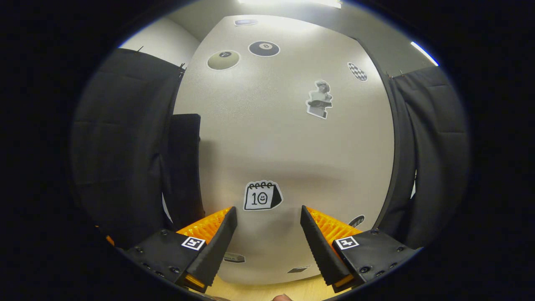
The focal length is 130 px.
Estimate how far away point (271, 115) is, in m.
0.143
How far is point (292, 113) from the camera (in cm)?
14.6
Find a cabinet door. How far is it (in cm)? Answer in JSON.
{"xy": [289, 137], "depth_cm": 14.7}
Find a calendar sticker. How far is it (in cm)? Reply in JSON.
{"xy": [262, 195], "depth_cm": 14.6}
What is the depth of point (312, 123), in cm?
15.0
